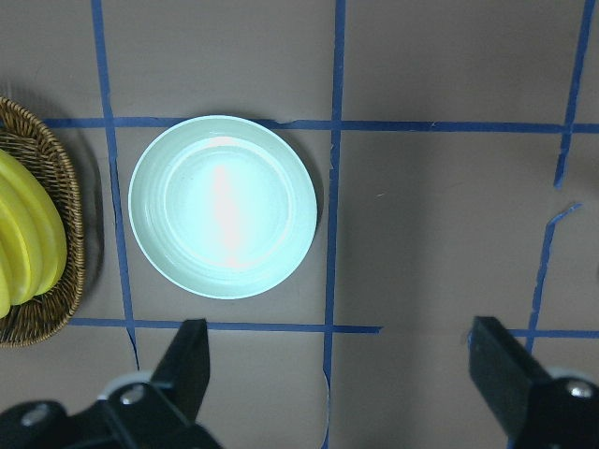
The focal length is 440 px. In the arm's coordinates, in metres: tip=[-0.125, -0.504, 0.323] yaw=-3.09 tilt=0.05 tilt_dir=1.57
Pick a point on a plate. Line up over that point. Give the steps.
Plate: at (223, 198)
Where the gripper would land: (325, 184)
Offset right in the picture ≈ -0.110 m
Offset up in the picture ≈ -0.012 m
Picture right, in the arm's axes = (cos(yaw), sin(yaw)) = (cos(-3.09), sin(-3.09)) = (-0.999, -0.052)
Picture up, in the arm's axes = (-sin(yaw), cos(yaw)) = (0.052, -0.999)
Move = offset right · picture right + offset up · picture up = -0.110 · (-0.999, -0.052) + (-0.012) · (0.052, -0.999) = (0.109, 0.018) m
Target = tip + move = (-0.125, -0.504) + (0.109, 0.018) = (-0.016, -0.486) m
Distance to move = √(0.109² + 0.018²) = 0.110 m
Lined up before the move (within 0.02 m)? 0.110 ≥ 0.02, so no
